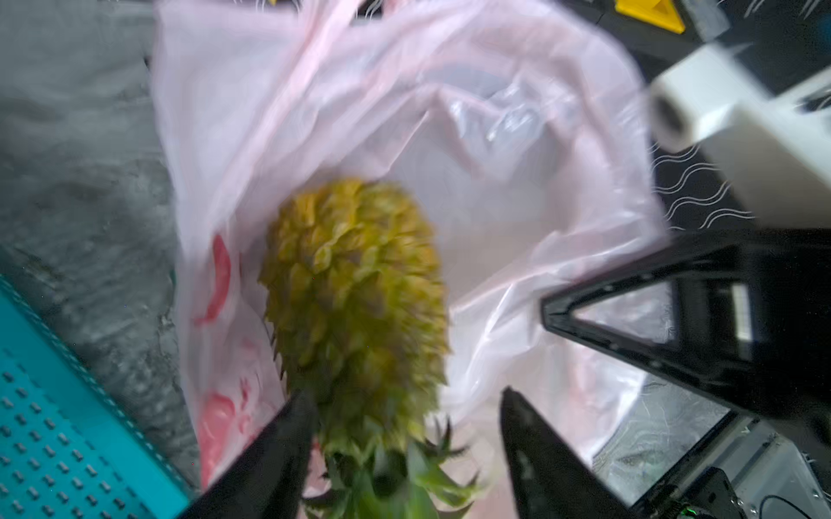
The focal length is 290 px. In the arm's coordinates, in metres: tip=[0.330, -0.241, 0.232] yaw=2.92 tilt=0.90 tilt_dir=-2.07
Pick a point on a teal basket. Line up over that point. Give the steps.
Teal basket: pixel (82, 466)
Where the gripper would land: (337, 385)
Gap right in the image ~ -0.177 m
Gap up in the image ~ -0.049 m
Image right, in the arm's axes = (cos(yaw), sin(yaw)) = (cos(2.92), sin(2.92)) = (-0.976, 0.220)
Image up, in the arm's axes = (-sin(yaw), cos(yaw)) = (-0.220, -0.976)
Move = gap right * image right + gap up * image up = -0.177 * (-0.976, 0.220) + (-0.049) * (-0.220, -0.976) = (0.184, 0.009) m
Target = tip + move = (0.330, -0.241) + (0.184, 0.009) = (0.514, -0.232) m
Distance to move = sqrt(0.184**2 + 0.009**2) = 0.184 m
Lined up already (within 0.02 m)? 0.184 >= 0.02, so no
